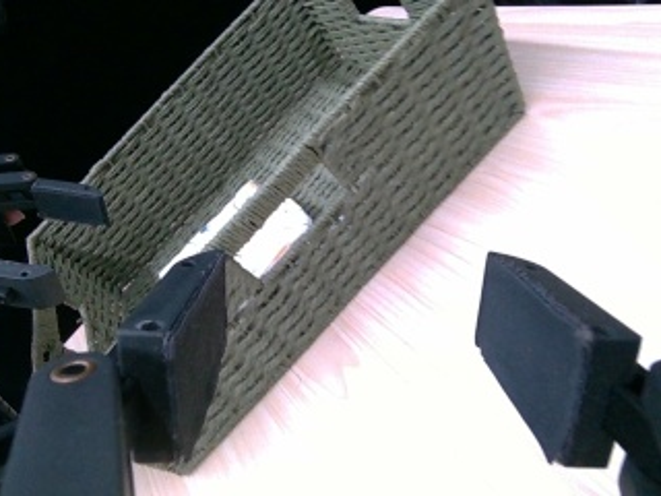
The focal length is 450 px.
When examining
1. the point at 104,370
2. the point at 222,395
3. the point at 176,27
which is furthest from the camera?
the point at 176,27

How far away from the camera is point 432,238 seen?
1.088 feet

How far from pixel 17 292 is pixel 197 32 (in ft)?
2.96

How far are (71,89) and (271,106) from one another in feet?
1.92

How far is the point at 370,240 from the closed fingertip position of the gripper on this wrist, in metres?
0.21

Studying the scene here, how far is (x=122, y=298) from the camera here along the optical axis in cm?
48.4

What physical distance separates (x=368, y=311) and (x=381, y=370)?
0.05 m

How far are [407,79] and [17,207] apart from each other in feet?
0.81

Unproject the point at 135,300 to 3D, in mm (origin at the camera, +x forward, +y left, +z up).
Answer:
(474, 211, -57)

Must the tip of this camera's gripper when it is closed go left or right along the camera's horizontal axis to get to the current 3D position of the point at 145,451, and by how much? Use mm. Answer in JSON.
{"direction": "left", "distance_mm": 33}

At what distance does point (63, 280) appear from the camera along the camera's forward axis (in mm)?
417

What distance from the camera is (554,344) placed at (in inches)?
2.97

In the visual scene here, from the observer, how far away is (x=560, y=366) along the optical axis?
74mm

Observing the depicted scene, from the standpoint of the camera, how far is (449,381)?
267 mm

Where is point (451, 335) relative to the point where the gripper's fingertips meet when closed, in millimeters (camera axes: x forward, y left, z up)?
(169, -71, -48)

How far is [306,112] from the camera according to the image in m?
0.51

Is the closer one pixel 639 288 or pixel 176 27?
pixel 639 288

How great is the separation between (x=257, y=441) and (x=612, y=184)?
0.937 ft

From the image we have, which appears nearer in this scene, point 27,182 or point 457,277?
point 27,182

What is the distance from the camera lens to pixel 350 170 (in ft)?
0.95

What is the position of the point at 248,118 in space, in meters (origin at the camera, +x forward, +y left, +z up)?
(0.506, 0.093, 0.147)

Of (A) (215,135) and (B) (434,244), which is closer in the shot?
(B) (434,244)

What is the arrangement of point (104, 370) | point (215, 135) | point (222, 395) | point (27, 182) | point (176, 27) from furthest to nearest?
1. point (176, 27)
2. point (215, 135)
3. point (222, 395)
4. point (27, 182)
5. point (104, 370)

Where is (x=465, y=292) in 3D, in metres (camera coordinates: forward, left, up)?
(0.294, -0.087, -0.029)

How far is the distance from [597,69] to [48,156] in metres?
0.95

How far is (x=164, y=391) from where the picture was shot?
0.221ft

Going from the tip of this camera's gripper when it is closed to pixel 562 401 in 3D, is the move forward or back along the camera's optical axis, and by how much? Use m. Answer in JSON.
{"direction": "back", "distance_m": 0.039}
